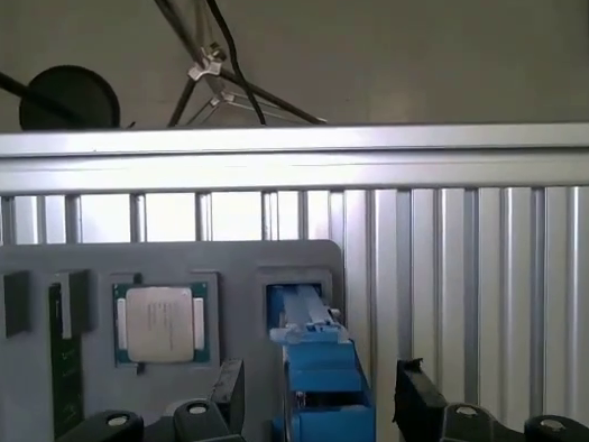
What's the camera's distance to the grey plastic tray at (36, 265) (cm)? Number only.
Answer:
25.1
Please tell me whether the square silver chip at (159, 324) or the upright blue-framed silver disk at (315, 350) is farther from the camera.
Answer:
square silver chip
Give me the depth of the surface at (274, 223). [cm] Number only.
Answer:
26.5
